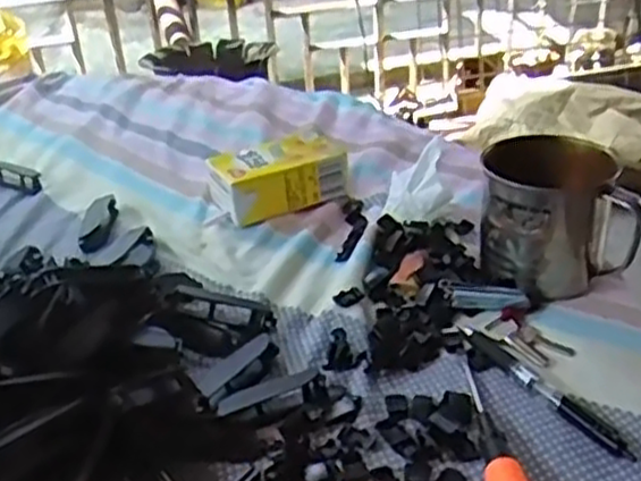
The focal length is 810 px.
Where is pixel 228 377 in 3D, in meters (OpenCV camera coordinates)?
(-0.057, 0.085, 0.510)

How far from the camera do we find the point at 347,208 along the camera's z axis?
70.9cm

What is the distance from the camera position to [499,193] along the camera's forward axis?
0.555m

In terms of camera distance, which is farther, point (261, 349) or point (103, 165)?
point (103, 165)

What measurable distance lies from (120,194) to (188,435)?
34.8 cm

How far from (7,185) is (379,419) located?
0.473 meters

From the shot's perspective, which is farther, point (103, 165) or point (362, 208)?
point (103, 165)

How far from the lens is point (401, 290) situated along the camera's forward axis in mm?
580

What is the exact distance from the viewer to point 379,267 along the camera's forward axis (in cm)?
60.9

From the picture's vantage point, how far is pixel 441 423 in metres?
0.452

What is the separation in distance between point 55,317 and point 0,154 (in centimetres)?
43.9

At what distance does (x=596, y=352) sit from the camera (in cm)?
51.7

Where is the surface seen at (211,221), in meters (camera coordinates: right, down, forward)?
(-0.092, -0.016, 0.693)

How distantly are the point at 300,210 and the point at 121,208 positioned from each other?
157mm

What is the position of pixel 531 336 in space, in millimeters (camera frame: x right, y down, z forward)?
(139, 63, 531)

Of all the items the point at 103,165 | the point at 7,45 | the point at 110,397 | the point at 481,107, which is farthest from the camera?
the point at 481,107

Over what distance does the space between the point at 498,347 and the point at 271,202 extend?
251 millimetres

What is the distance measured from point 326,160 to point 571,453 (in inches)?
13.46

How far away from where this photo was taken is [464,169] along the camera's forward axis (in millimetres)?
776

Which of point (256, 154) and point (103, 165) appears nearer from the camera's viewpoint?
point (256, 154)

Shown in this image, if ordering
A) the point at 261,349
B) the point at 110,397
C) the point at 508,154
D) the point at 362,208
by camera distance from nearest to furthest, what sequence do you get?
the point at 110,397 → the point at 261,349 → the point at 508,154 → the point at 362,208

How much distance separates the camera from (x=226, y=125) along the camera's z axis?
2.881ft

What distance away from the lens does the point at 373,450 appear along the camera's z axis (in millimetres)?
447
